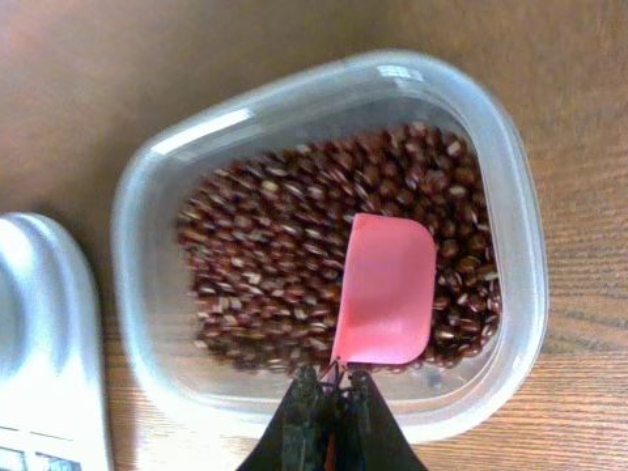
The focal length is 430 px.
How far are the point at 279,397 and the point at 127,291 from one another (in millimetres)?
78

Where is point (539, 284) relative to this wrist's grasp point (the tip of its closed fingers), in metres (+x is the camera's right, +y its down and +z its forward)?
(0.051, -0.022, 0.008)

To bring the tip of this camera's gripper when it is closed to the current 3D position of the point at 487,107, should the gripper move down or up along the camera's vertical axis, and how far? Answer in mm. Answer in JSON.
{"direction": "up", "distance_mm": 68}

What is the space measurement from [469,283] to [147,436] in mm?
251

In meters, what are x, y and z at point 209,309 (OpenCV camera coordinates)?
(-0.047, 0.034, 0.196)

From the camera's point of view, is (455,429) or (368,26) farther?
(368,26)

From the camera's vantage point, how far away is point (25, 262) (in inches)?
11.69

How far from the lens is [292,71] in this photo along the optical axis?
0.231 m

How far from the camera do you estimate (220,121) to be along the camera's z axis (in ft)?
0.517

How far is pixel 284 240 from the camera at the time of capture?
0.175 meters

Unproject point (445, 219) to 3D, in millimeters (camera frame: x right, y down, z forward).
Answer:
(47, -6, 148)

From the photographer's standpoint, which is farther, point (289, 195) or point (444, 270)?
point (289, 195)

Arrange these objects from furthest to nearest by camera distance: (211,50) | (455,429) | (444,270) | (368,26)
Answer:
(211,50), (368,26), (444,270), (455,429)

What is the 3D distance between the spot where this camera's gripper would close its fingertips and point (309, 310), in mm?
78

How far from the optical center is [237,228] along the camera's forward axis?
0.185 m

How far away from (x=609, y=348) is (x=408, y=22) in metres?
0.164

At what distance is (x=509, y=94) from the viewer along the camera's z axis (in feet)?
0.565

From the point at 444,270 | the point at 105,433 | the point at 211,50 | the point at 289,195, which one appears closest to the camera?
the point at 444,270

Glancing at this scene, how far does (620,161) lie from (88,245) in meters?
0.334

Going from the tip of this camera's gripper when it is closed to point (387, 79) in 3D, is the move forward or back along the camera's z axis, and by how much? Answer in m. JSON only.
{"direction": "forward", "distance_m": 0.030}

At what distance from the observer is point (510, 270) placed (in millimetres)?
105

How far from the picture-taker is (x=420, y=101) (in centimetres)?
13.1

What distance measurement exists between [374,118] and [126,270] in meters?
0.121

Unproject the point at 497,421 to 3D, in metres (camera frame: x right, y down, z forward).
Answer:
(0.078, 0.079, 0.174)

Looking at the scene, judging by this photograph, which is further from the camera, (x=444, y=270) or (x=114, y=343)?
(x=114, y=343)

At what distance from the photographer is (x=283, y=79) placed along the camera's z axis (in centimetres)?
23.4

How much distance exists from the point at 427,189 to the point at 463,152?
0.058ft
